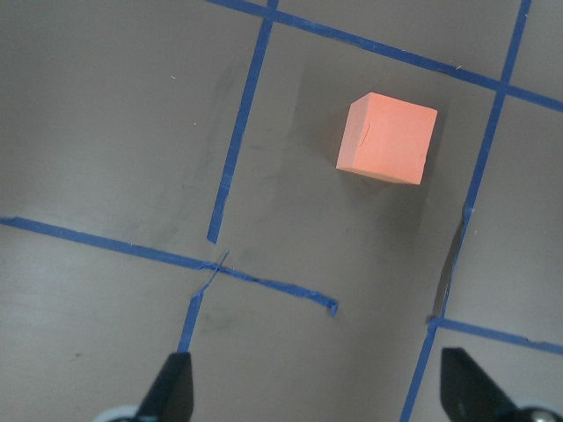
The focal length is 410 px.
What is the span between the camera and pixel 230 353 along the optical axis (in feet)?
1.306

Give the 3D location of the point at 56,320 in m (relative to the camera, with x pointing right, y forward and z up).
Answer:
(-0.215, 0.378, -0.105)

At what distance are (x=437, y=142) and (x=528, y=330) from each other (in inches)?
8.77

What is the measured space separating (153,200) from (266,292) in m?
0.138

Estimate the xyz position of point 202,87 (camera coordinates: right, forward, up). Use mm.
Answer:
(-76, 369, 110)

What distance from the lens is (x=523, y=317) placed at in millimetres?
425

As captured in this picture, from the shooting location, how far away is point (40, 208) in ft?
1.202

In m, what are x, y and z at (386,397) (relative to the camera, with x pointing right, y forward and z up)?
(0.103, 0.419, -0.196)

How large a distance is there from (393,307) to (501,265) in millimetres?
120

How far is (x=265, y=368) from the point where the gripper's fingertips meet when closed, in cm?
26.5

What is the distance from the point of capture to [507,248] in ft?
1.361

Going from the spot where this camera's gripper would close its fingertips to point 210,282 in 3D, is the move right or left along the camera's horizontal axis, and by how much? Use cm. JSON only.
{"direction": "left", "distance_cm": 8.3}

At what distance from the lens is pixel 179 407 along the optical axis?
12.6 centimetres

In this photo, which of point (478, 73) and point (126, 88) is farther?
point (478, 73)

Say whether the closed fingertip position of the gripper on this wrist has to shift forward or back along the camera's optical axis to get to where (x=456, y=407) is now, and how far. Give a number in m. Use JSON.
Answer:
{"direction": "back", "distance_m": 0.028}

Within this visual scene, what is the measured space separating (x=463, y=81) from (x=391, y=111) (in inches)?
4.51

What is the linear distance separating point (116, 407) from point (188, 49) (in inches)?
13.59

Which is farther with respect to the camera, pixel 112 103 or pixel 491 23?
pixel 491 23

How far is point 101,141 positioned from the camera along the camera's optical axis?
0.365 m

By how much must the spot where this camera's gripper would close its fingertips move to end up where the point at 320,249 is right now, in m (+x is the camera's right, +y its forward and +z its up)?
(0.022, 0.236, 0.020)

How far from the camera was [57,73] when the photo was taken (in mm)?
355

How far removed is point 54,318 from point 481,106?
45.4 centimetres

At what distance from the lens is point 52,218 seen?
368mm

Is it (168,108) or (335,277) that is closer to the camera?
(168,108)

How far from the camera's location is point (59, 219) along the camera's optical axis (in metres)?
0.369
